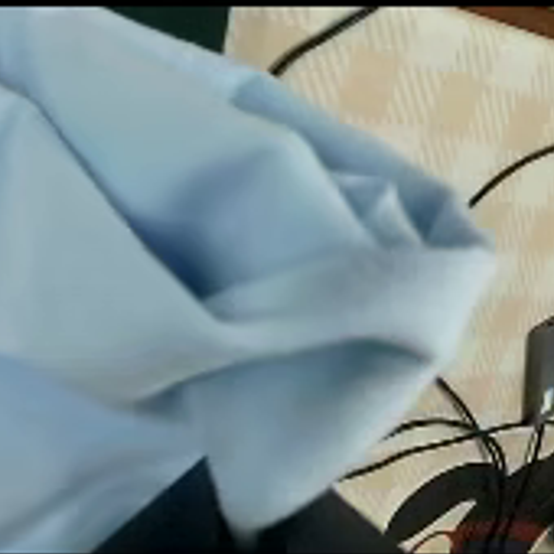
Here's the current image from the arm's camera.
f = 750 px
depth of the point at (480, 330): 61.3 cm
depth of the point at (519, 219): 58.7 cm
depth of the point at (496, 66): 51.0 cm
